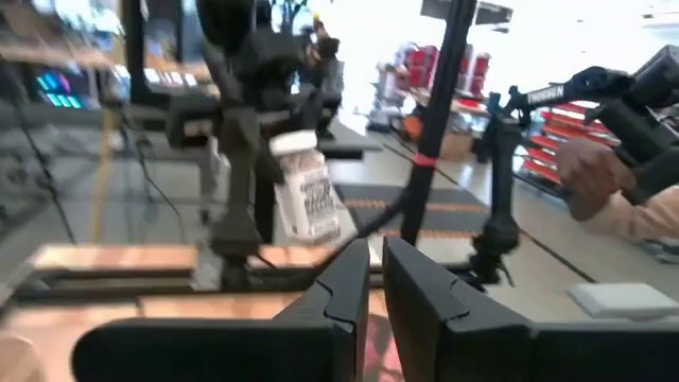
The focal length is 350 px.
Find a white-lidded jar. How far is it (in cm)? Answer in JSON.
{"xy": [305, 200], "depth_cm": 32.4}
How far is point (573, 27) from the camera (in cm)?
443.7
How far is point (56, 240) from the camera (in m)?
1.95
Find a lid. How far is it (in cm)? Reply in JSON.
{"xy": [286, 143], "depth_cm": 32.5}
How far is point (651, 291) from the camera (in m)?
0.88
